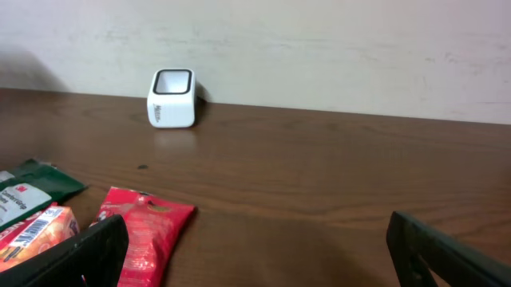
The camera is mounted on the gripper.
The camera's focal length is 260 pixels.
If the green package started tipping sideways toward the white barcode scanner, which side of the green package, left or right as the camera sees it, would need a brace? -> Right.
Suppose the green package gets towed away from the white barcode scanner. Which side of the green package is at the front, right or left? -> Left.
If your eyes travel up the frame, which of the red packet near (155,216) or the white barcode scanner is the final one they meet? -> The white barcode scanner.
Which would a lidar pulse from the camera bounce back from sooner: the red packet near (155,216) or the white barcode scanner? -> The red packet.
